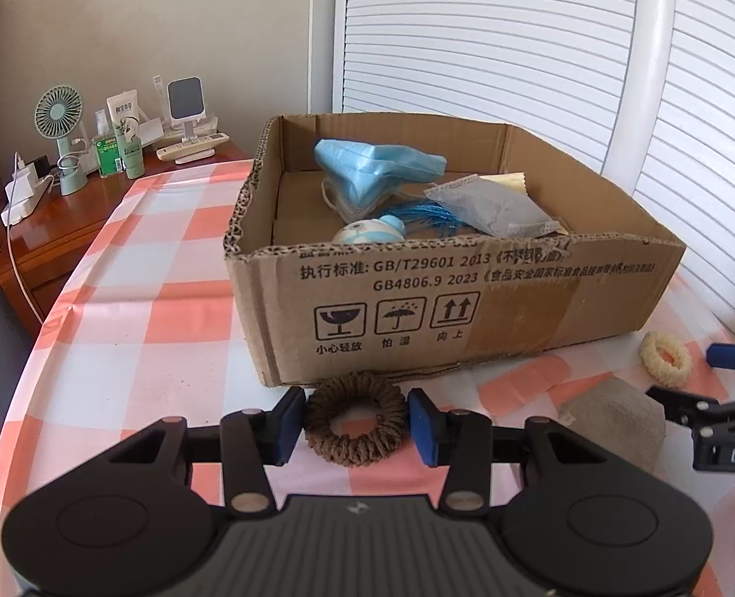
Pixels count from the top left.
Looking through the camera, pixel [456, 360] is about 17.3 cm away.
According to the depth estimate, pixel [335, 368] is 15.9 cm from the camera.
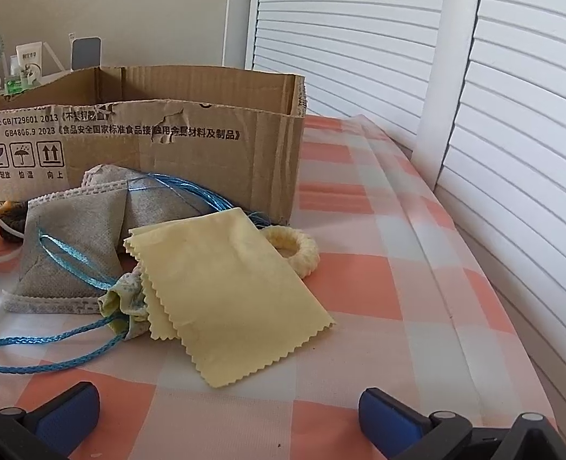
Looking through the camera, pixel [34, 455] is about 6.1 cm away.
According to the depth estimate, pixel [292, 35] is 79.8 cm from the camera.
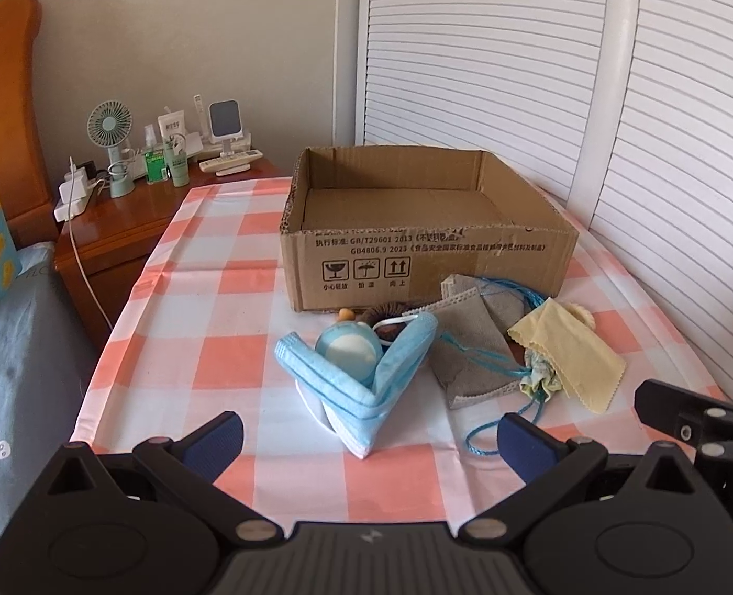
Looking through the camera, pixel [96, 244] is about 54.4 cm away.
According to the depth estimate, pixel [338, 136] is 109.9 cm from the camera.
